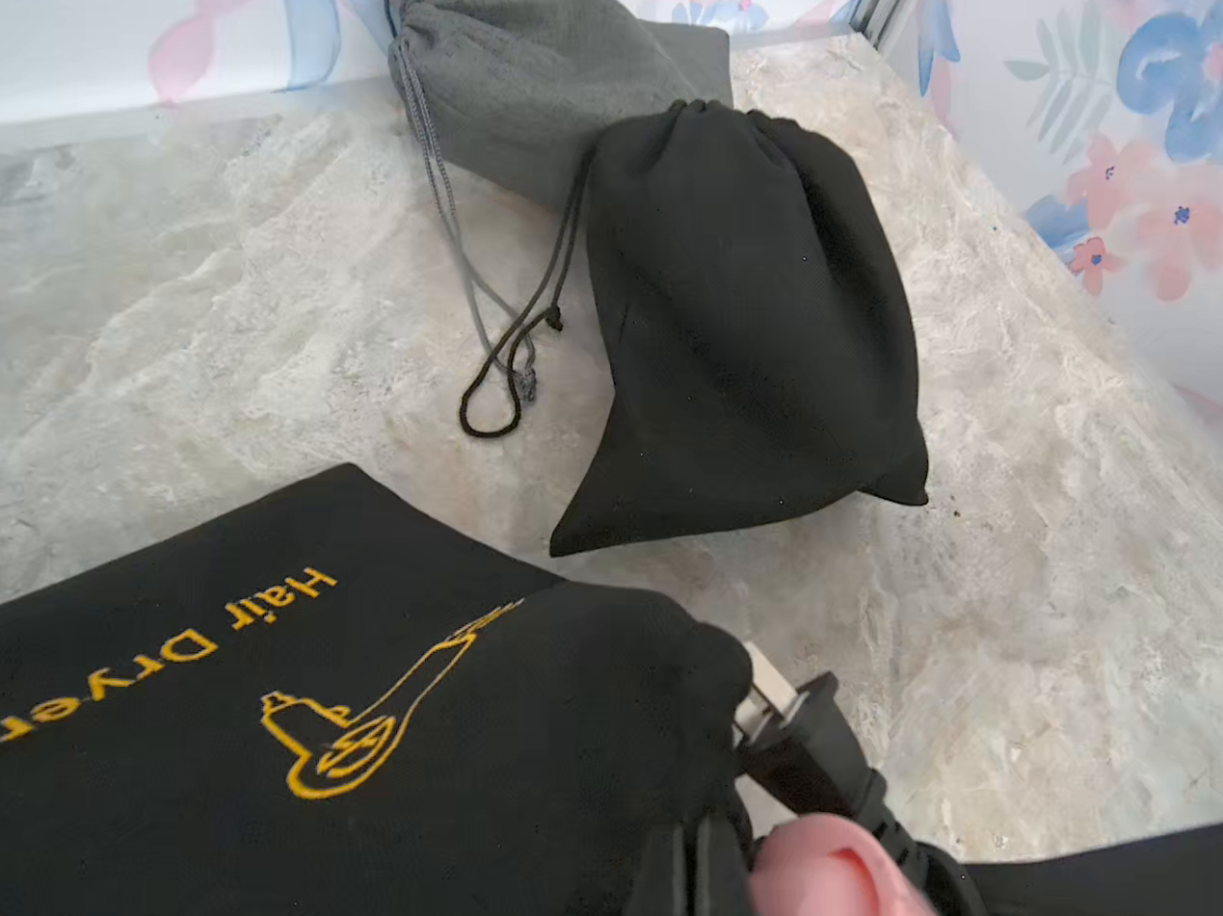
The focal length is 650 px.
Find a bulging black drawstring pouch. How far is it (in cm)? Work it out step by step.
Location: (757, 330)
Edge pixels: (685, 104), (743, 526)
Apparent span = sqrt((743 - 685)^2 + (526 - 104)^2) = 426 px
Actual span: about 17.5 cm
Distance = focal length * actual span / apparent span = 650 * 17.5 / 426 = 26.7 cm
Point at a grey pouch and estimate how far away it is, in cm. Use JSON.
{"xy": [525, 61], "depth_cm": 34.1}
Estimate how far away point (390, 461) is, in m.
0.307
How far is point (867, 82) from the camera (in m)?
0.575
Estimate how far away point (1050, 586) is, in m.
0.394
